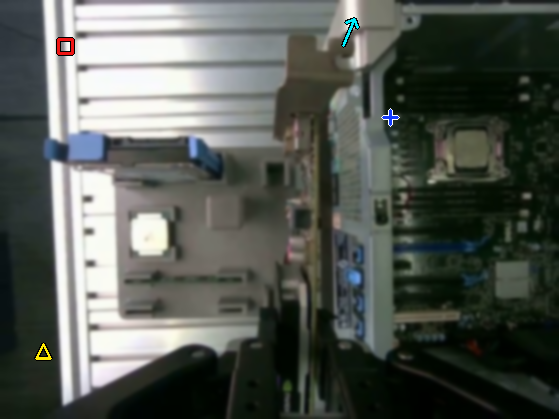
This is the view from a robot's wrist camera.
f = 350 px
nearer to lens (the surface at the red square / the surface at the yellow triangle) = surface at the red square
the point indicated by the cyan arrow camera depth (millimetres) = 258
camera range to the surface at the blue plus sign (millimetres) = 406
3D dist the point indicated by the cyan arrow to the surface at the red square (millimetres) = 358
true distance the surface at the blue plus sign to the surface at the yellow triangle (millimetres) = 1538
